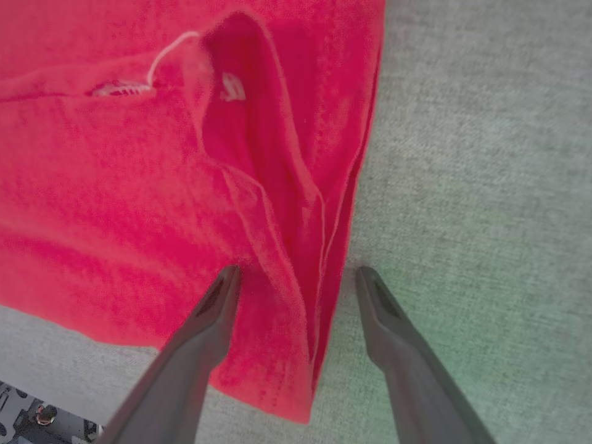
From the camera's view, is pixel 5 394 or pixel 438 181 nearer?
pixel 438 181

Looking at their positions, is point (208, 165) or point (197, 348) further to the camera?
point (208, 165)

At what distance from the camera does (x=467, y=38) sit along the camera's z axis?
7.7cm

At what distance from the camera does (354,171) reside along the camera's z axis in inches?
3.38

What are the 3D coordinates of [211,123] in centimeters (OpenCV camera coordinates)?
(-2.5, -2.9, 9.1)

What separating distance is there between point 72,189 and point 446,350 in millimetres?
143

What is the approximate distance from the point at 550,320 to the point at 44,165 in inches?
7.05

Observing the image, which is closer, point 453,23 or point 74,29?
point 453,23

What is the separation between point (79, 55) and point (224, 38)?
59 millimetres

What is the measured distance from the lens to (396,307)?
0.080 m

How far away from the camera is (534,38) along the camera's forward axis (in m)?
0.074

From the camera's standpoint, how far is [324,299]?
0.096 meters

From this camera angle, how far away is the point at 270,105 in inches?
3.49

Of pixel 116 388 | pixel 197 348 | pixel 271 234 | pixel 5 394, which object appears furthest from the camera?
pixel 5 394

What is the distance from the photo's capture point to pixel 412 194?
3.36 inches

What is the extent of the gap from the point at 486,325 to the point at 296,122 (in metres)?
0.080

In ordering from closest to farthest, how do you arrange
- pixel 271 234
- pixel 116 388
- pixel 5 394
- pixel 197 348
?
pixel 197 348, pixel 271 234, pixel 116 388, pixel 5 394

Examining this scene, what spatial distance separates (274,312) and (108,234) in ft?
0.232

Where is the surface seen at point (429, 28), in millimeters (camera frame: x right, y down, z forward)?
(35, -50, 78)

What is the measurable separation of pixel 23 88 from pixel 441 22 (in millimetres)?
145

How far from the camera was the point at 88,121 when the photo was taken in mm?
107

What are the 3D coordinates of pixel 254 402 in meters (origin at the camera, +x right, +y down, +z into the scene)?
(-0.015, 0.066, 0.109)

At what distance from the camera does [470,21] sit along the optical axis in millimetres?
76
